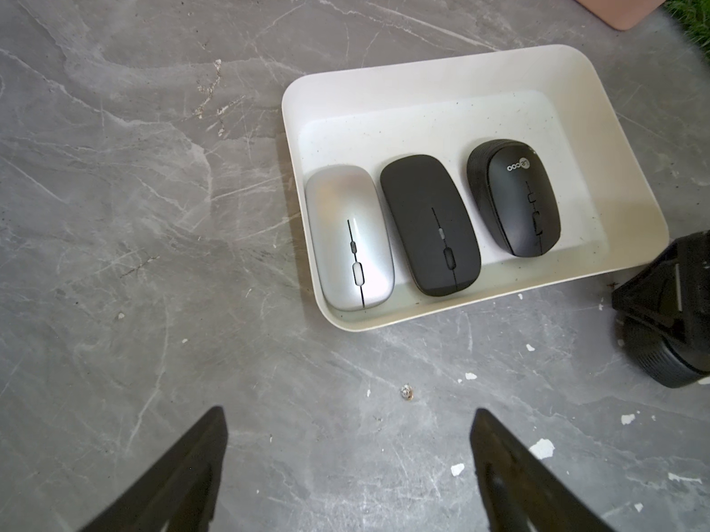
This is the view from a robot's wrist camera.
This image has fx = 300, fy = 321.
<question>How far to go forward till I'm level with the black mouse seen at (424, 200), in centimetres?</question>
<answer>16.7 cm</answer>
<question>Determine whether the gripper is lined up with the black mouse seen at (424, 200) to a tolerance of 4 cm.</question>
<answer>no</answer>
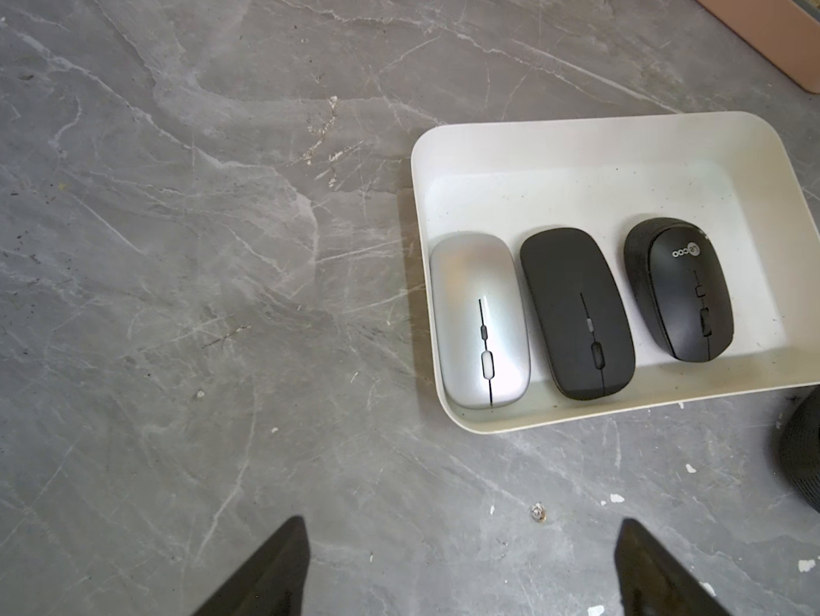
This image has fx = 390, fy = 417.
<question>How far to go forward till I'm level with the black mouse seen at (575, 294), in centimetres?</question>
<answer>17.0 cm</answer>
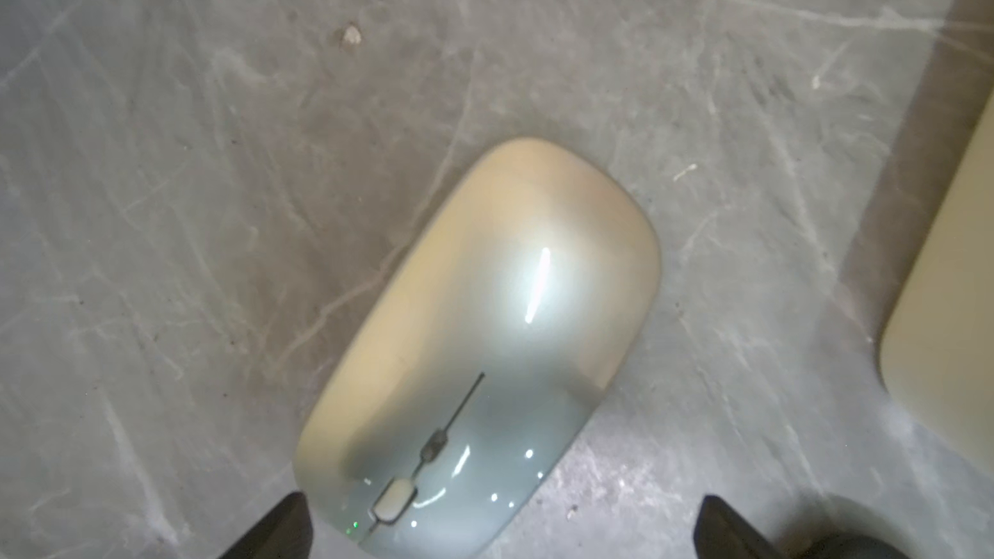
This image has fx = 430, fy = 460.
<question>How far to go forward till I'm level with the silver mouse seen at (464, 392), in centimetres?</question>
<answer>1.5 cm</answer>
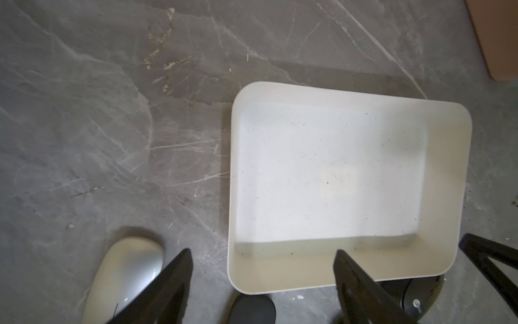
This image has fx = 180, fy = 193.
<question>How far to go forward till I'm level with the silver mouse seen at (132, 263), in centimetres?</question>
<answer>5.9 cm</answer>
